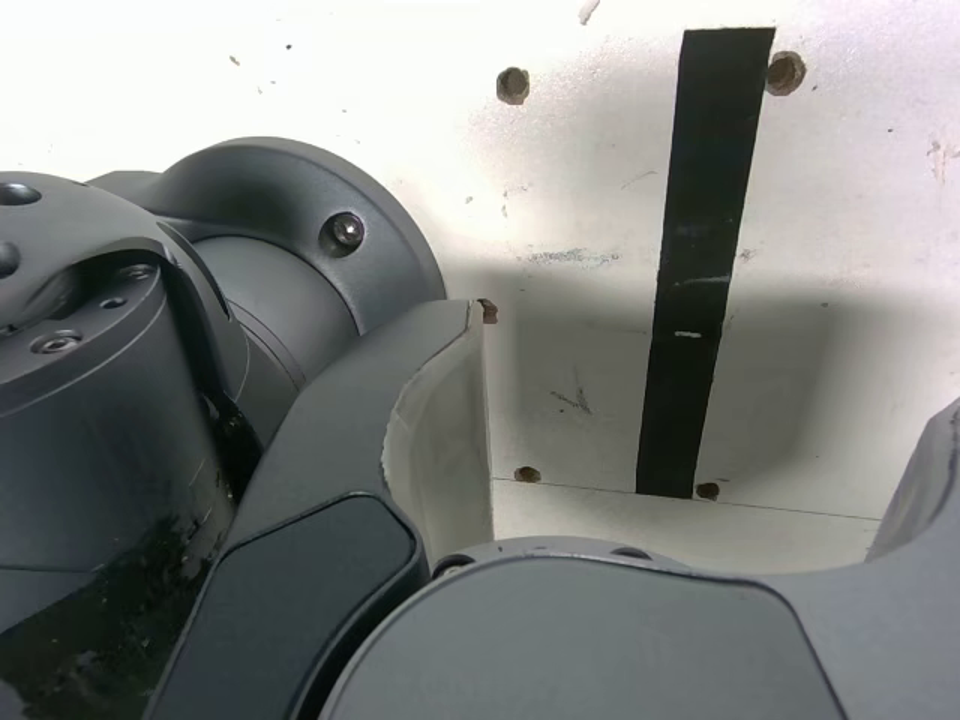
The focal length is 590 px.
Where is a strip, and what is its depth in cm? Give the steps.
Location: (693, 270)
Opposite edges: (660, 253), (732, 265)
Span in the image = sqrt((732 - 660)^2 + (265 - 253)^2) = 73 px
True span ≈ 2.0 cm
Depth = focal length * true span / span in the image = 590 * 2.0 / 73 = 16.2 cm
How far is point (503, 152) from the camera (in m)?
0.158
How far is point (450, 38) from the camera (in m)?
0.145
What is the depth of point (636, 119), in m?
0.147
